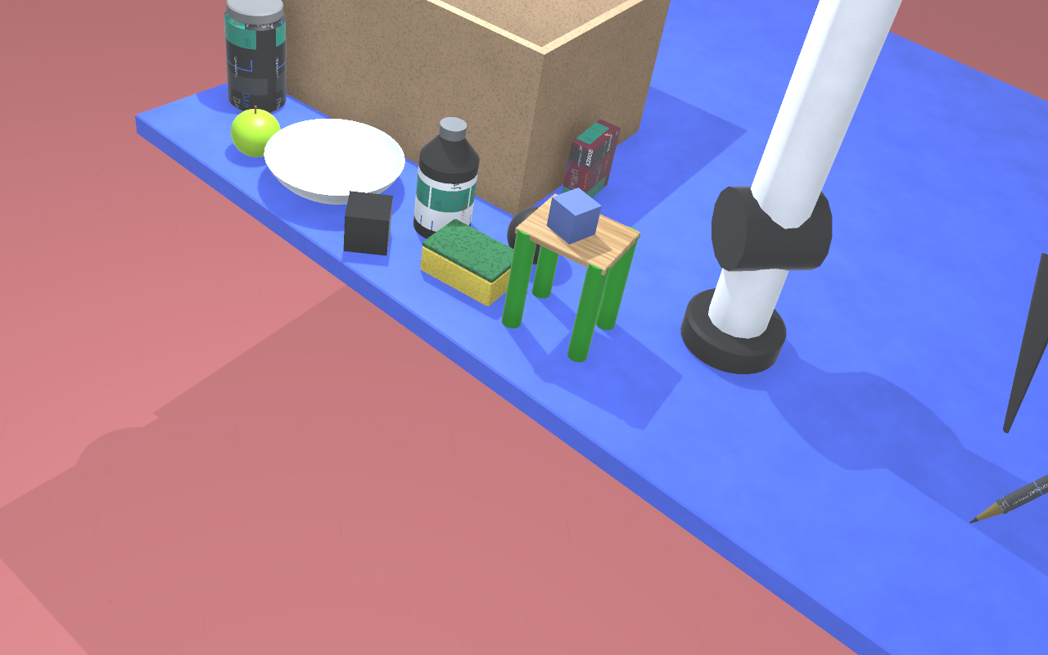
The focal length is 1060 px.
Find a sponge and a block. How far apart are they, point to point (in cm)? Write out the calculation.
Sponge: pixel (467, 261), depth ~ 116.2 cm
Block: pixel (573, 215), depth ~ 104.4 cm
Difference across the image ~ 11.6 cm
Depth difference = 116.2 - 104.4 = 11.8 cm
Total distance = sqrt(difference across the image**2 + depth difference**2) = sqrt(11.6**2 + 11.8**2) = 16.5 cm
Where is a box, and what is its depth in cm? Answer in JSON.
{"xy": [591, 159], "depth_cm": 129.1}
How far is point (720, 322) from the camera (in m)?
1.142
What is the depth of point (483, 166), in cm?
129.7
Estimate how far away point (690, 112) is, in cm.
156.8
